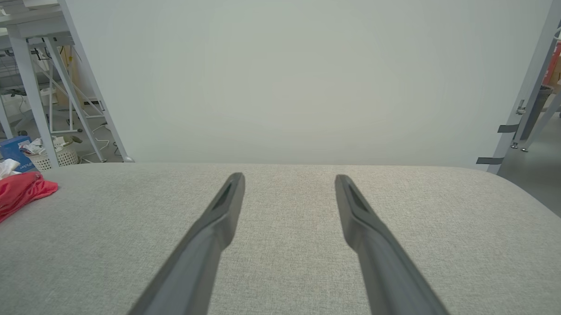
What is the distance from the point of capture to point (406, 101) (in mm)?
562

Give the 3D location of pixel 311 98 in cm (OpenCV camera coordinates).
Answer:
(8.3, -15.7, 60.4)

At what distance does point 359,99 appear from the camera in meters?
0.581

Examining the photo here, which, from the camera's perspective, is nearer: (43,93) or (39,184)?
(39,184)

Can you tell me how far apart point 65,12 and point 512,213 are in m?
1.112

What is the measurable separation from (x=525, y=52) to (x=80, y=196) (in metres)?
0.944

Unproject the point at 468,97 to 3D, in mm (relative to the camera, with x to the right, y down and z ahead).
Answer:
(447, -144, 531)

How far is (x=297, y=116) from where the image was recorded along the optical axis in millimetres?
636

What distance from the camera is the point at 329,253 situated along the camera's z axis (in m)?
0.269

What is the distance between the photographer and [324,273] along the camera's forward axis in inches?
9.72

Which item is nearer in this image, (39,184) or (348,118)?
(39,184)

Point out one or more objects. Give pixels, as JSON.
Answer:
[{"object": "garment", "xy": [10, 199]}]

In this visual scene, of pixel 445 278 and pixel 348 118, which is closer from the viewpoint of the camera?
pixel 445 278

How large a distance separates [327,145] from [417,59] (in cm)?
29.6

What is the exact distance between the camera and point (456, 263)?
0.813ft

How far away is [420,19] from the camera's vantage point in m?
0.476

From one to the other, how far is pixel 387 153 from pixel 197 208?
0.519 metres

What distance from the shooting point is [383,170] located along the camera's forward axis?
17.71 inches
